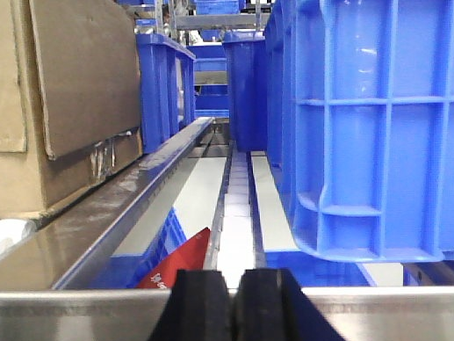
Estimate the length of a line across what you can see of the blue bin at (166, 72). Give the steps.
True size ≈ 16.0 cm
Edge pixels: (164, 36), (170, 135)
Size in the image = √((170 − 164)² + (135 − 36)²) = 99 px
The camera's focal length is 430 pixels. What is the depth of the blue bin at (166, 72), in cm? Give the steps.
Distance from the camera = focal length × true size / size in the image = 430 × 16.0 / 99 = 69.5 cm
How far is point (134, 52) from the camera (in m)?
0.616
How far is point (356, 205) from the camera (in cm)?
22.8
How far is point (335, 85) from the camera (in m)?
0.213
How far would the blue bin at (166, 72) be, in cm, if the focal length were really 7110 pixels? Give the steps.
Distance from the camera = focal length × true size / size in the image = 7110 × 16.0 / 99 = 1149.1 cm
